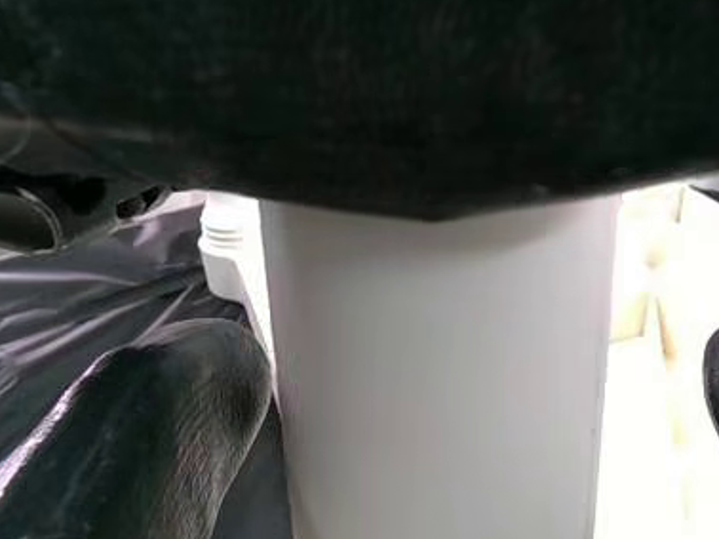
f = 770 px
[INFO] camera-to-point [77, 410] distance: 6.9 centimeters.
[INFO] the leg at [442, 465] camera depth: 8.2 centimeters.
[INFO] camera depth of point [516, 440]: 8.3 centimeters.
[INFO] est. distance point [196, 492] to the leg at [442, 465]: 2.5 centimeters.
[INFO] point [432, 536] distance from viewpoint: 8.6 centimeters.
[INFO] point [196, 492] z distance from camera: 7.7 centimeters.
